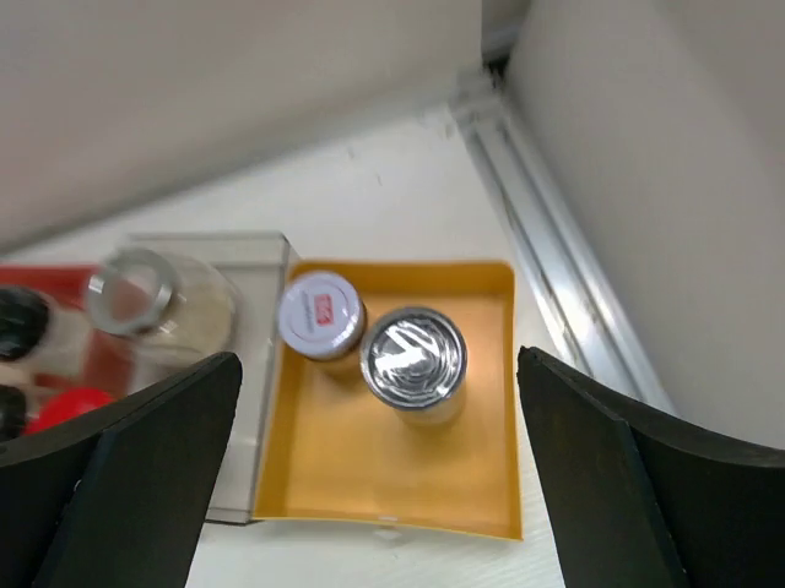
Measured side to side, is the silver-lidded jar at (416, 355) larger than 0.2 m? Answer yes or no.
no
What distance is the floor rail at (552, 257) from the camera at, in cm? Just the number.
43.7
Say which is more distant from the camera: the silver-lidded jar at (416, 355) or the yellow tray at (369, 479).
yellow tray
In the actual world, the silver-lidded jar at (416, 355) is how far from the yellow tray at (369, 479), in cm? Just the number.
15.5
